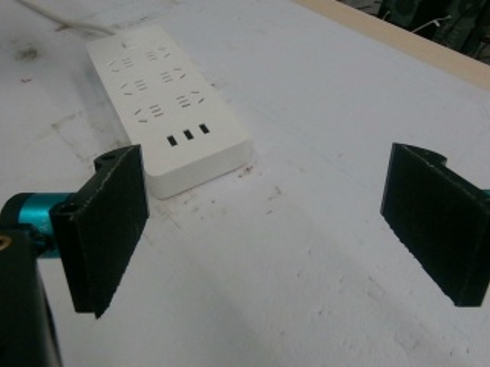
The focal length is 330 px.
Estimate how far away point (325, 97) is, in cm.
33.7
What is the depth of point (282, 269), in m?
0.22
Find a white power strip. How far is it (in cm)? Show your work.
Location: (178, 120)
Opposite edges: (123, 123), (208, 85)
Apparent size = √((208 − 123)² + (123 − 85)²) = 93 px
True size ≈ 8.4 cm
Distance from the camera = focal length × true size ÷ apparent size = 330 × 8.4 ÷ 93 = 29.8 cm
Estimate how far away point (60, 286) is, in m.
0.22
